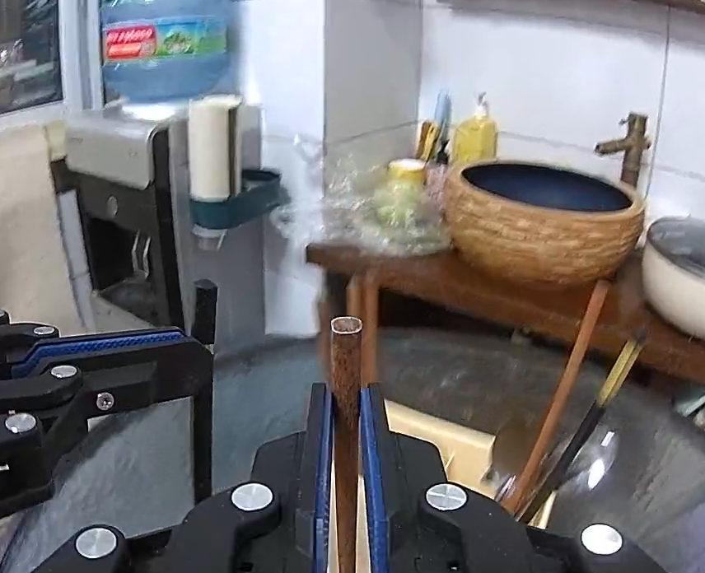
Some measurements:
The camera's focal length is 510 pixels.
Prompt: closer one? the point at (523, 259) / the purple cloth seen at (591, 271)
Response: Not in the image.

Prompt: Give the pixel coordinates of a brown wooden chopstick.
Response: (344, 361)

